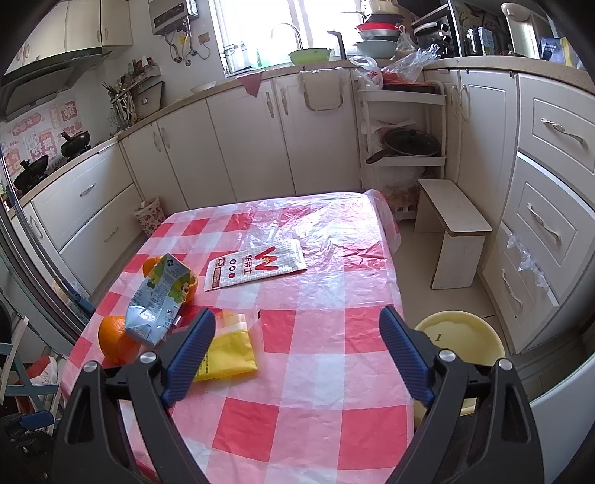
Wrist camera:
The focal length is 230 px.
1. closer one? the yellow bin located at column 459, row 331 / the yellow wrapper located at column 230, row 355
The yellow wrapper, by the look of it.
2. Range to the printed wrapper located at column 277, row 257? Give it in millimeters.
330 mm.
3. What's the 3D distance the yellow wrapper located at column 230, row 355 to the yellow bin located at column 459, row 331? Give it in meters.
About 0.454 m, straight-line.
